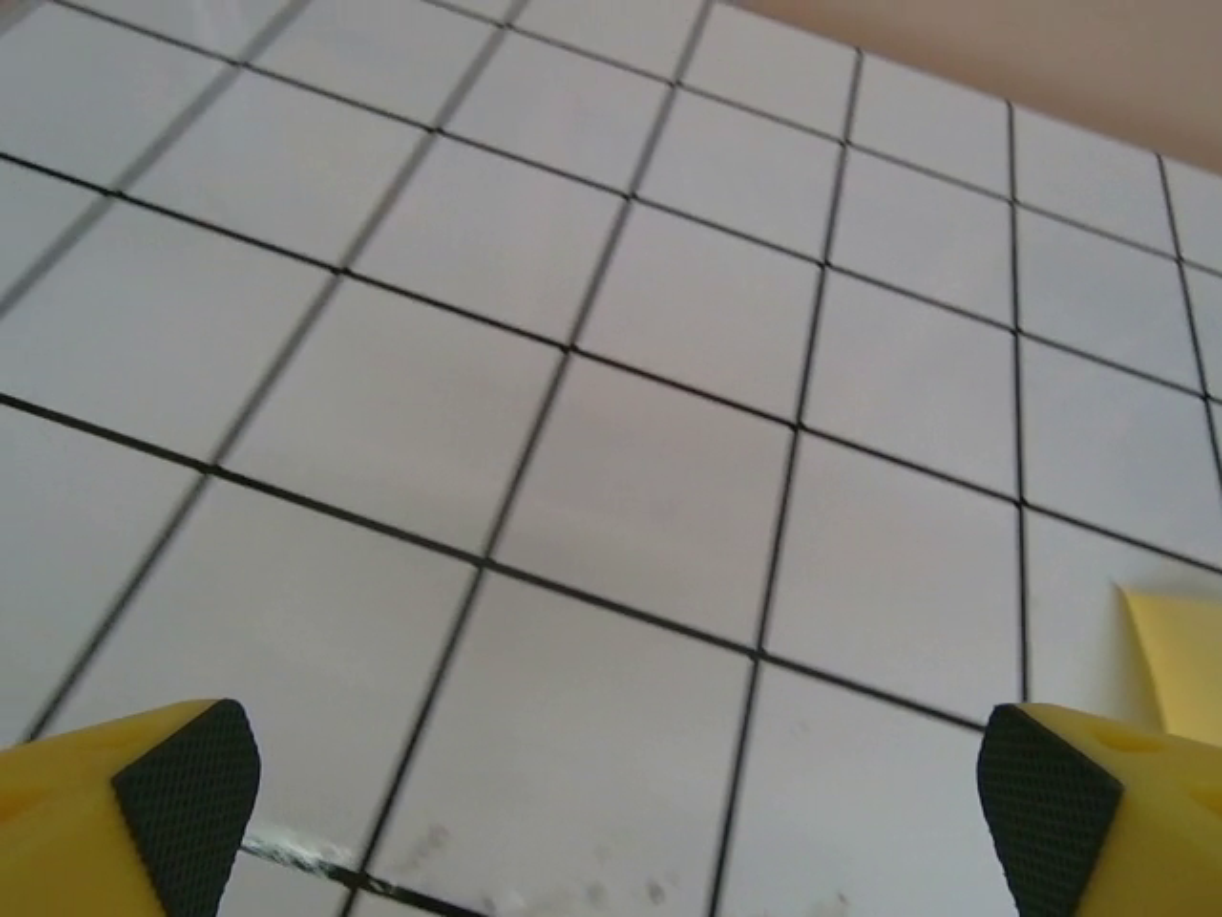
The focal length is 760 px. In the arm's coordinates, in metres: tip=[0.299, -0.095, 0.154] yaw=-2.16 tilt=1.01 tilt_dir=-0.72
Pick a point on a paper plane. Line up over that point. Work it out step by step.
Paper plane: pixel (1169, 640)
Where the gripper would land: (508, 834)
Offset right in the picture ≈ 0.252 m
Offset up in the picture ≈ 0.072 m
Picture right, in the arm's axes = (cos(yaw), sin(yaw)) = (cos(-2.16), sin(-2.16)) = (-0.556, -0.831)
Picture up, in the arm's axes = (-sin(yaw), cos(yaw)) = (0.831, -0.556)
Move = offset right × picture right + offset up × picture up = 0.252 × (-0.556, -0.831) + 0.072 × (0.831, -0.556) = (-0.080, -0.249) m
Target = tip + move = (0.299, -0.095) + (-0.080, -0.249) = (0.219, -0.344) m
Length of the move = √((-0.080)² + (-0.249)²) = 0.262 m
Lined up before moving (within 0.02 m)? 0.262 ≥ 0.02, so no
